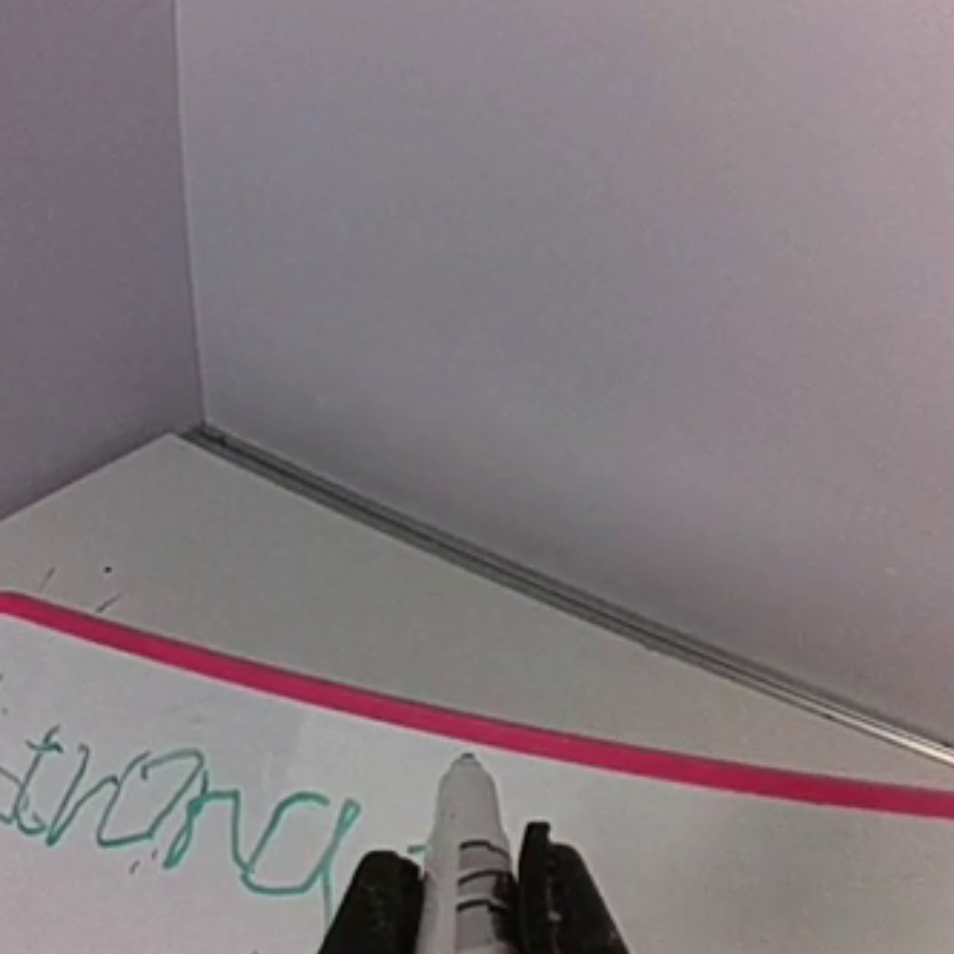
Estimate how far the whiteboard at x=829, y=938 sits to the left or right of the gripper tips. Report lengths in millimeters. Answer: right 91
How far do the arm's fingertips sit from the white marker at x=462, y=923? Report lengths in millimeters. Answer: 18
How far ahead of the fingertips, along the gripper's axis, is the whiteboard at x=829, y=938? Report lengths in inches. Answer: 2.7
